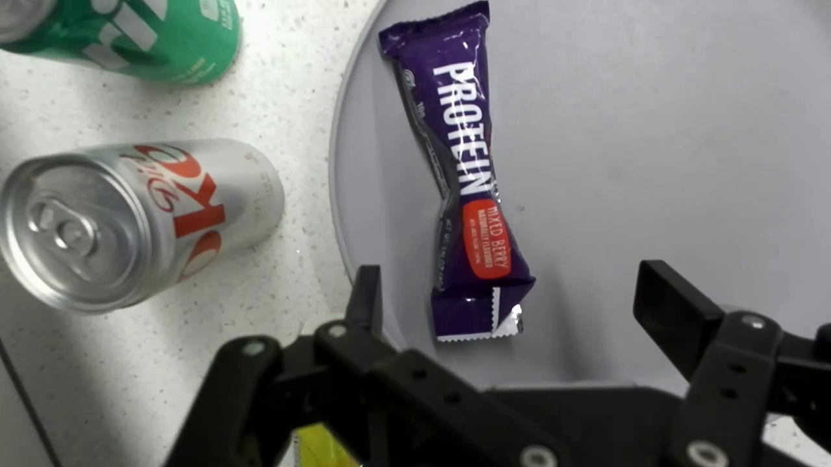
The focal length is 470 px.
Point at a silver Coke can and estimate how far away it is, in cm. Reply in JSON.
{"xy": [214, 194], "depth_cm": 18.3}
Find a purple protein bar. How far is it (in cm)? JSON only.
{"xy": [464, 142], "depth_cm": 19.9}
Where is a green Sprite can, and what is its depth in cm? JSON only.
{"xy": [189, 39], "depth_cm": 19.5}
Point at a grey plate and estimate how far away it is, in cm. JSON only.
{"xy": [650, 162], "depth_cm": 21.8}
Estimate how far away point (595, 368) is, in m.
0.24
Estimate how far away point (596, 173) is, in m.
0.22
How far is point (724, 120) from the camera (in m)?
0.21
